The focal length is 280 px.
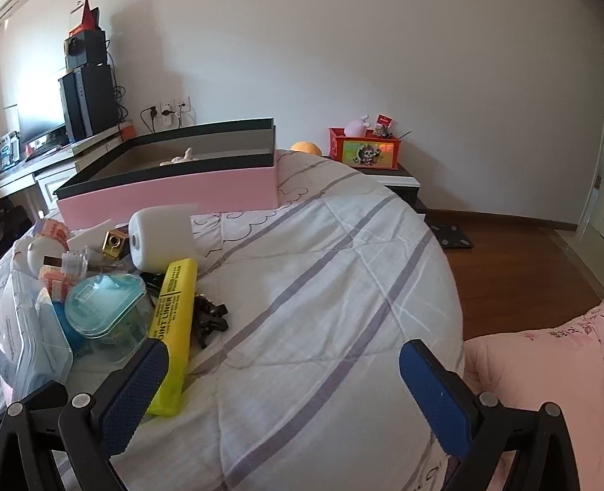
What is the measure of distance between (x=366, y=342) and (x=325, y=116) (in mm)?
1398

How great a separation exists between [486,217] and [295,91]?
5.159ft

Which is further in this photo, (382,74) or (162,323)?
(382,74)

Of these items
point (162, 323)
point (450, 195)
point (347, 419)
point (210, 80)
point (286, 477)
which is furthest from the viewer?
point (450, 195)

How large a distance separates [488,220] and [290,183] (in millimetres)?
1999

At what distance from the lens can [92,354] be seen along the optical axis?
128mm

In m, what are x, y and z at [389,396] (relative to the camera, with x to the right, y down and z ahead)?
(0.045, 0.074, 0.118)

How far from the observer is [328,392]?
0.398 ft

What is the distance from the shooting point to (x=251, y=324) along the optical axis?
158mm

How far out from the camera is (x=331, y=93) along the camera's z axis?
4.161 ft

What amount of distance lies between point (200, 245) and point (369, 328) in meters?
0.15

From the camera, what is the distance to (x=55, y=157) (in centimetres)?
78.7

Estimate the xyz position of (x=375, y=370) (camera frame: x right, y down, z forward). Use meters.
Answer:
(0.040, 0.064, 0.131)

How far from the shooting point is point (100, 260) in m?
0.17

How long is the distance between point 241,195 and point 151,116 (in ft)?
4.49

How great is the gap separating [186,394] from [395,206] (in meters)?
0.26

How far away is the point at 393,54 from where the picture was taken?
114.5 centimetres

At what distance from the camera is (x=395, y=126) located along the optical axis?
1.38m

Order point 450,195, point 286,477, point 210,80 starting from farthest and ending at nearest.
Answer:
point 450,195, point 210,80, point 286,477

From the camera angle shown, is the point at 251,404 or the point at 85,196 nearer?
the point at 251,404

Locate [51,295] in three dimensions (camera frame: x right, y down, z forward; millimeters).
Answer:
(-192, 35, 145)

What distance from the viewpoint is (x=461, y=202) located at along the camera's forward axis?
1.66 meters

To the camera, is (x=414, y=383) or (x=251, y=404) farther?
(x=251, y=404)
